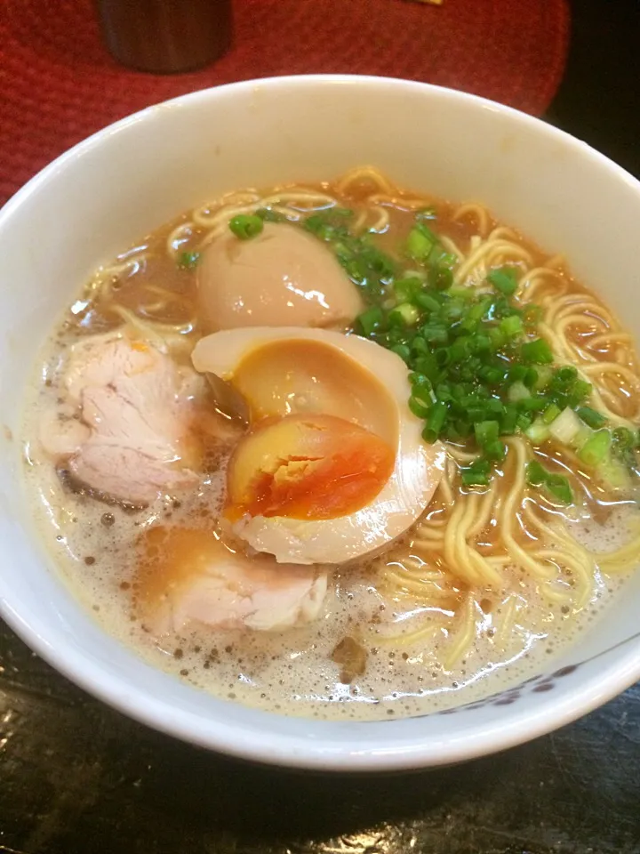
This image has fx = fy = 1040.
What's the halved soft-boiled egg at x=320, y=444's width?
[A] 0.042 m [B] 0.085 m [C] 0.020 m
A
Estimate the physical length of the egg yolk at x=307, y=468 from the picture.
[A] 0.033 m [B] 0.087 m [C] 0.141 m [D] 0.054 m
A
